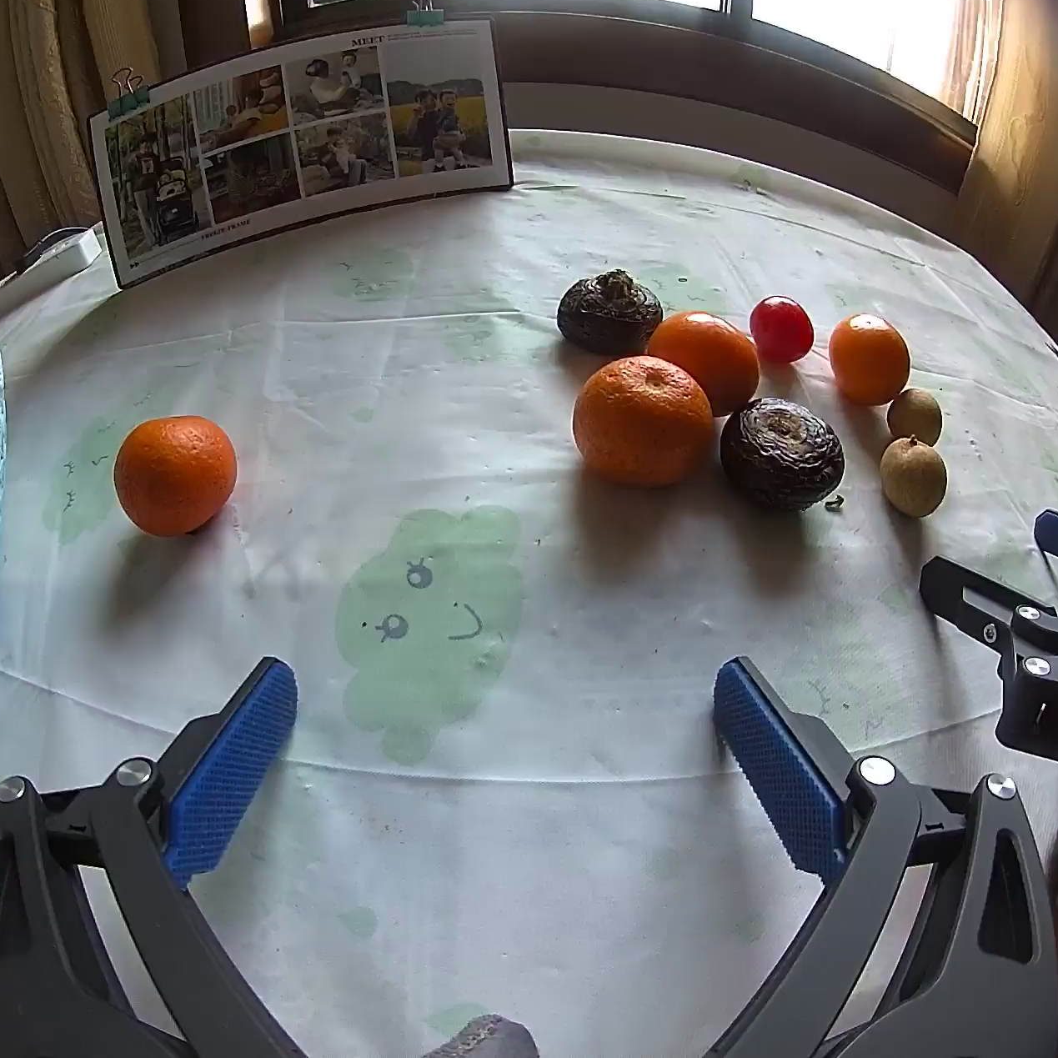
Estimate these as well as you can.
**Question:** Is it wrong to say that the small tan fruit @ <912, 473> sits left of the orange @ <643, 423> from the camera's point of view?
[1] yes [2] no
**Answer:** [1] yes

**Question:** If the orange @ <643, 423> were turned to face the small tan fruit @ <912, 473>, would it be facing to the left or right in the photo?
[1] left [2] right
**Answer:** [2] right

